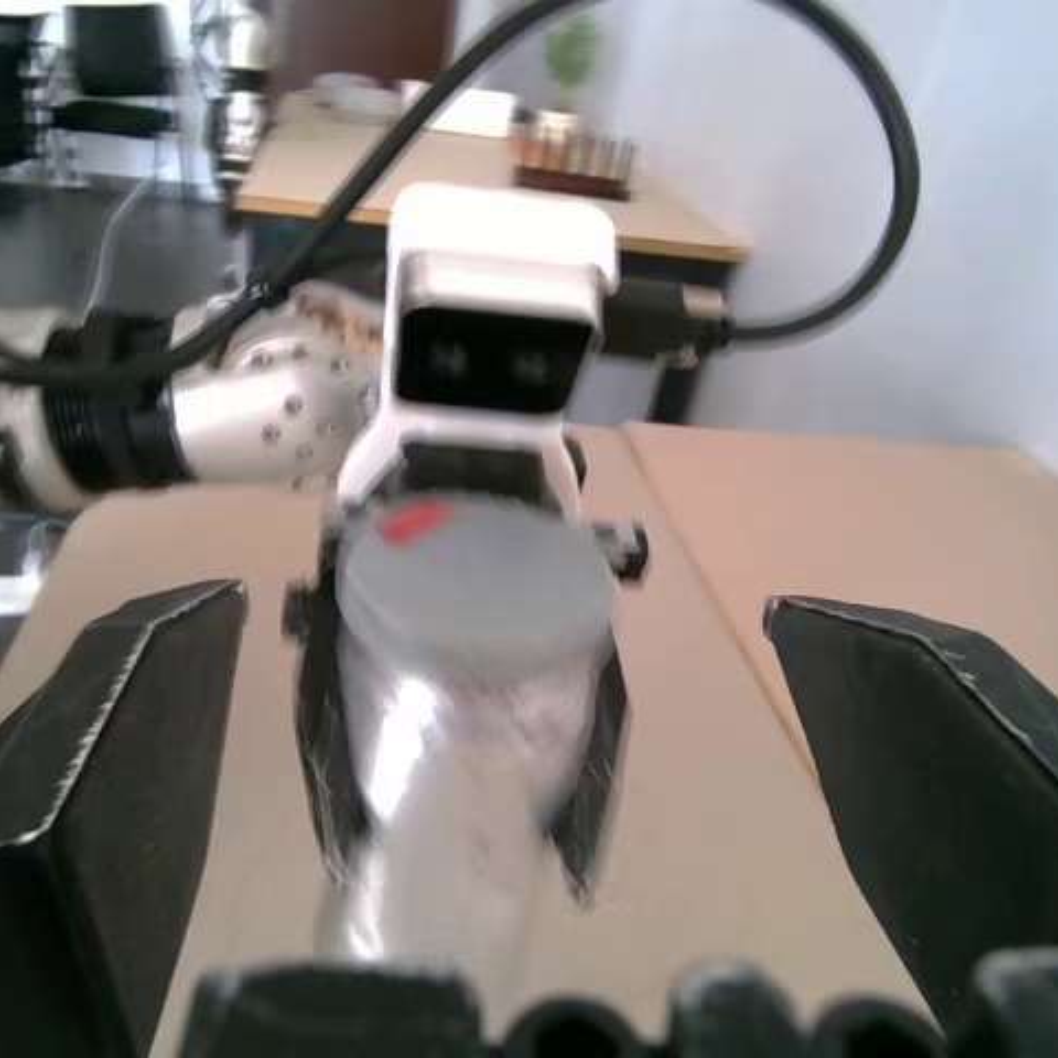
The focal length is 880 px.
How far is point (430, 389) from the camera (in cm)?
19.7
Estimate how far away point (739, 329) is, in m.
0.205
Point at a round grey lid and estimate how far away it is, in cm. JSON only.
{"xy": [486, 583], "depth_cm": 15.2}
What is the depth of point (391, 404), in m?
0.207
